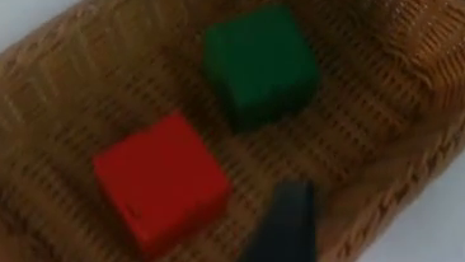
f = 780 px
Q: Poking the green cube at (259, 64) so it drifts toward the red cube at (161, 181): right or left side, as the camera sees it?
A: right
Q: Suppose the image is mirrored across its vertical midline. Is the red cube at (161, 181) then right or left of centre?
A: right
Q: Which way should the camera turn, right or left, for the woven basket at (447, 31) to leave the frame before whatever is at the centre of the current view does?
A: left
